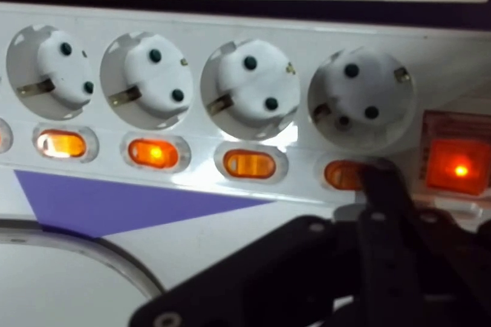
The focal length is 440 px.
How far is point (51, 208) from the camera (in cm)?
24.8
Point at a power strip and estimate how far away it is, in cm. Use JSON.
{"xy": [473, 74], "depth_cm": 15.2}
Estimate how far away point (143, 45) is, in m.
0.182
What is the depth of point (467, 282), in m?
0.093
